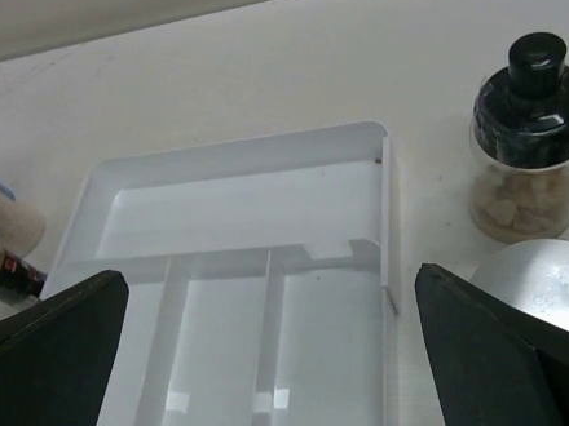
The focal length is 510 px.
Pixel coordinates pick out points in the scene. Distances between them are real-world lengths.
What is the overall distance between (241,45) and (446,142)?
265 millimetres

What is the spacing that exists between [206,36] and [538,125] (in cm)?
42.7

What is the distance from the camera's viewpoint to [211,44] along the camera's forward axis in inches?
22.49

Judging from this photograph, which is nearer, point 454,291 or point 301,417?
point 454,291

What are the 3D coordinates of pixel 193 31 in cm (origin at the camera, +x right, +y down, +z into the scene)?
(-10.7, -21.4, 59.8)

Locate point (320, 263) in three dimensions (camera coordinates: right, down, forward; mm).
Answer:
(26, 37, 366)

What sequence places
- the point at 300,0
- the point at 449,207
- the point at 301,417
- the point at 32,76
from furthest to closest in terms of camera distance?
the point at 32,76
the point at 300,0
the point at 449,207
the point at 301,417

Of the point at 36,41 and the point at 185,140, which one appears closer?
the point at 185,140

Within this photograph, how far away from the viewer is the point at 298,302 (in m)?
0.36

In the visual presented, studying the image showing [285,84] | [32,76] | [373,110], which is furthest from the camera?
[32,76]

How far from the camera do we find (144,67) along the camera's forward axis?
1.941 feet

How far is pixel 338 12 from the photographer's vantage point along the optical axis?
1.732 feet

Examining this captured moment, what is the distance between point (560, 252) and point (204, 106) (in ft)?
1.32

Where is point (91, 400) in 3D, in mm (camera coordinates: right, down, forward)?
(-46, 45, 122)

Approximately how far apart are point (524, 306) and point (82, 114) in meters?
0.54

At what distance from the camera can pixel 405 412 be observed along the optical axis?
303mm

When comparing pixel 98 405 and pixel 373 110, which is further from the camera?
pixel 373 110

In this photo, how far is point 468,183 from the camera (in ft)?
1.22

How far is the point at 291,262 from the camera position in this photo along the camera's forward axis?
1.197 ft

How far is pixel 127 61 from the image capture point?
2.002 ft

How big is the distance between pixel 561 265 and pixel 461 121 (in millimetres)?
249

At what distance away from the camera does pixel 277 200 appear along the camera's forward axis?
1.373ft

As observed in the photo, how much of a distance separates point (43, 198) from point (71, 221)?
0.12 meters
